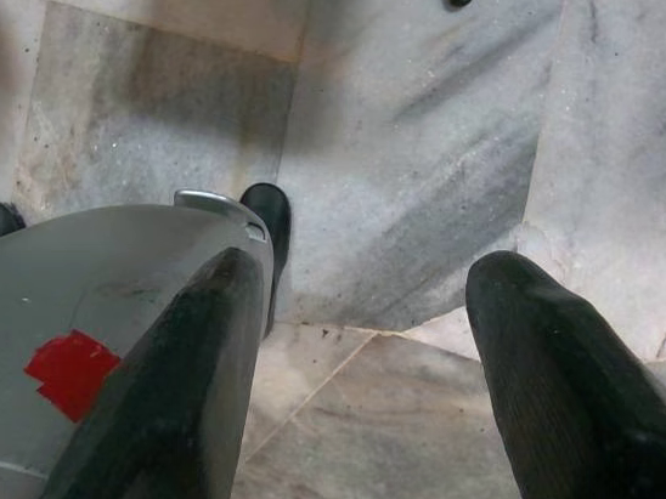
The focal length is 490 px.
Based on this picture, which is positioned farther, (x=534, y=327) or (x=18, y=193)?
(x=18, y=193)

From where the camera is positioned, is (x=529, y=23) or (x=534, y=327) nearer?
(x=534, y=327)

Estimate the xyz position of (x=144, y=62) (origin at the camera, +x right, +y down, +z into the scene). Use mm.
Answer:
(-231, -229, 591)

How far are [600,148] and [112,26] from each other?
0.633 meters

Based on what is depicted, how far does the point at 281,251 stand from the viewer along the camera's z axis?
1.989ft

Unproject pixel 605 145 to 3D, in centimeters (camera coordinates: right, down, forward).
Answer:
(35.3, -13.5, 63.8)

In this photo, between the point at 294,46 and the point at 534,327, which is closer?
the point at 534,327

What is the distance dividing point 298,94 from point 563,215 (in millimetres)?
375

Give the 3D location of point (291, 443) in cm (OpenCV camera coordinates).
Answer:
(-5.6, 25.9, 65.7)

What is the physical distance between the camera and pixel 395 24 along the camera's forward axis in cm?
60.2

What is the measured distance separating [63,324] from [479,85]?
1.986 feet

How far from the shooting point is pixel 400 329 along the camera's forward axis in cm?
64.6

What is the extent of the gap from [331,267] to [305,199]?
0.092 metres

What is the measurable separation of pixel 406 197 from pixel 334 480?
0.390 meters

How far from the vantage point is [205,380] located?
6.2cm

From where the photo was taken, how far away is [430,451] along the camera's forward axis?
2.188 ft

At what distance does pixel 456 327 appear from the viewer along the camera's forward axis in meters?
0.649

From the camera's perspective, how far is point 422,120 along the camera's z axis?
616mm

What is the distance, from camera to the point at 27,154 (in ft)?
1.941

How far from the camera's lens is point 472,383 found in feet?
2.170

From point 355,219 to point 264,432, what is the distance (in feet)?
1.013
